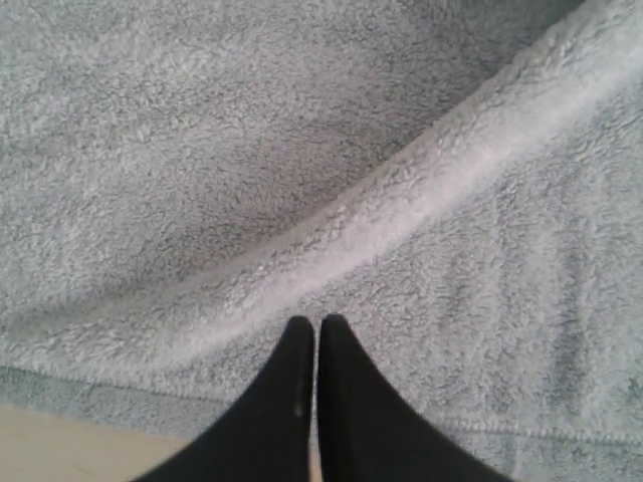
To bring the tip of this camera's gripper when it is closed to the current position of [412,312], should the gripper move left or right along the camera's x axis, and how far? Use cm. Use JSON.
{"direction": "right", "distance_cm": 3.8}

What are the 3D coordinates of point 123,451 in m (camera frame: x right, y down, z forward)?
(-0.084, 0.099, 0.214)

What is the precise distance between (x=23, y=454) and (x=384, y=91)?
22.2 cm

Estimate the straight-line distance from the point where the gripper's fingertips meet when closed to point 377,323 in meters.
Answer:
0.084

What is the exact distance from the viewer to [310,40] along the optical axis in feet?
0.658

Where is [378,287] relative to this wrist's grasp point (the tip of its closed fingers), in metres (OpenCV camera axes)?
(0.024, -0.004, 0.079)

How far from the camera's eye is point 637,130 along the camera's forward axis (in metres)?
0.185

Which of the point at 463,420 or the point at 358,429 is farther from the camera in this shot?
the point at 463,420

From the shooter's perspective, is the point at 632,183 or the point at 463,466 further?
the point at 632,183

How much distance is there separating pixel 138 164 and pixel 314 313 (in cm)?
9.8

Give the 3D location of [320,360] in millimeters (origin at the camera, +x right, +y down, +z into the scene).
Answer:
(0, 28, 99)

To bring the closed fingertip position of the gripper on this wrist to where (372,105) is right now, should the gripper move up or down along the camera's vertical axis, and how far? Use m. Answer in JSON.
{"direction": "up", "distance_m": 0.077}

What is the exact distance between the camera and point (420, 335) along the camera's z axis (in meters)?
0.199

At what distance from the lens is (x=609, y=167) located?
187 millimetres

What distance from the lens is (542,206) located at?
19.1 cm

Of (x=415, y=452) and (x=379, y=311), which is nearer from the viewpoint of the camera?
(x=415, y=452)

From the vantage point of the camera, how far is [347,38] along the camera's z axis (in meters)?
0.199

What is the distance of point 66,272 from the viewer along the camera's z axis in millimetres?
215

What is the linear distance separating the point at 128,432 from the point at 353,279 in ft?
0.384

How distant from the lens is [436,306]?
198mm

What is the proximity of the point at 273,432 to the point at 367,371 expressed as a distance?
2.5cm

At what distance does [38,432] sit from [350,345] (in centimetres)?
18.8

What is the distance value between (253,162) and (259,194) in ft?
0.045

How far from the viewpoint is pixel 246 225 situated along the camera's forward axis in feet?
0.677

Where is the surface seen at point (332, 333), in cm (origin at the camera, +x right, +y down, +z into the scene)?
(0.3, 2.4, 10.4)
